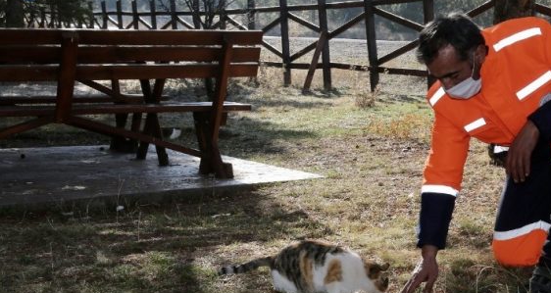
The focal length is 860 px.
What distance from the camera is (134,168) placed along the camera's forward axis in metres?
6.84

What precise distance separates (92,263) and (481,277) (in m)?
1.83

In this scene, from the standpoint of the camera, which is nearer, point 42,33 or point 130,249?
point 130,249

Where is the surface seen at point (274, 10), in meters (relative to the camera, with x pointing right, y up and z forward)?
(-0.03, 2.94, 18.45)

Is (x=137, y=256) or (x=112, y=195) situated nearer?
(x=137, y=256)

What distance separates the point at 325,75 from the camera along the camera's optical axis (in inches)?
627

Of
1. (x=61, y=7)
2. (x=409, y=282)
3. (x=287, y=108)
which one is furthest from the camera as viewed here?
(x=287, y=108)

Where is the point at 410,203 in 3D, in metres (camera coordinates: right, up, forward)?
(0.86, -0.36, 5.46)

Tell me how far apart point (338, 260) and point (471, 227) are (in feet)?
4.97

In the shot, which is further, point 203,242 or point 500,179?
point 500,179

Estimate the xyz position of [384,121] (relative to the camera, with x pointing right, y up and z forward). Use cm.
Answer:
(131, 30, 1019)

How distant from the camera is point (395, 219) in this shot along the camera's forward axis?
5034 mm

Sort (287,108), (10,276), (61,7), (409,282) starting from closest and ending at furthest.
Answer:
(409,282)
(10,276)
(61,7)
(287,108)

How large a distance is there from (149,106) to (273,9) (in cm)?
1293

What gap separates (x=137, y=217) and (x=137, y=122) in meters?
2.03

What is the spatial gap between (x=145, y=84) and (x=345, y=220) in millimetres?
2654

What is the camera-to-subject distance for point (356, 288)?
339 cm

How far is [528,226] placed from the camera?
151 inches

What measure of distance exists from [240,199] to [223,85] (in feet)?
3.02

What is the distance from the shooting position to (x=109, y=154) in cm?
770

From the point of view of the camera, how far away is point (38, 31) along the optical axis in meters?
5.43

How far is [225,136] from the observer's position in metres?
9.42

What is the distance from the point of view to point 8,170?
6.81 meters
